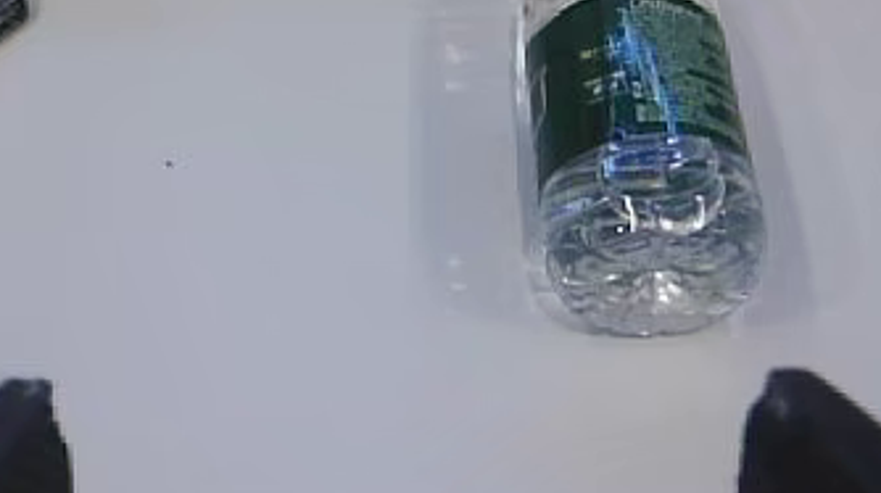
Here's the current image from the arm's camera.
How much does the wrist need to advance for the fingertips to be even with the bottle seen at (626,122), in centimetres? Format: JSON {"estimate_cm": 21.4}
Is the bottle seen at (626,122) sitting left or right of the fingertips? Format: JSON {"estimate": "right"}
